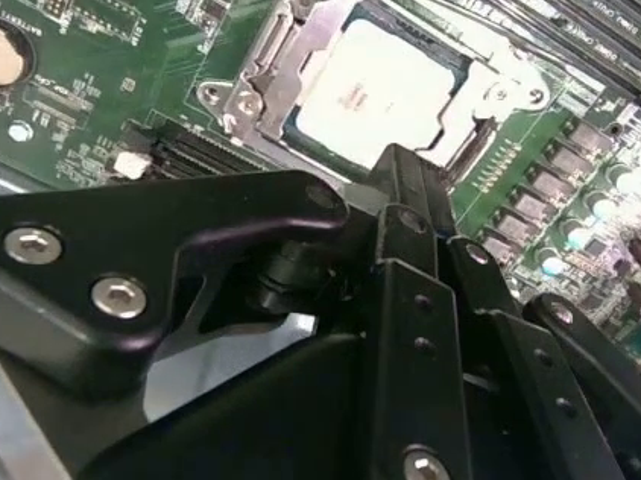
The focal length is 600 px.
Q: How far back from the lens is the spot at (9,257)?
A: 2.9 in
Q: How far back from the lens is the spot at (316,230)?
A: 4.3 in
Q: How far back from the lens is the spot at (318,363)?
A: 3.3 in
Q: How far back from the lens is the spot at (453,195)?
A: 8.7 in
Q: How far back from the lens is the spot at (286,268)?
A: 4.3 in
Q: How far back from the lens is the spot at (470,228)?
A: 9.0 in
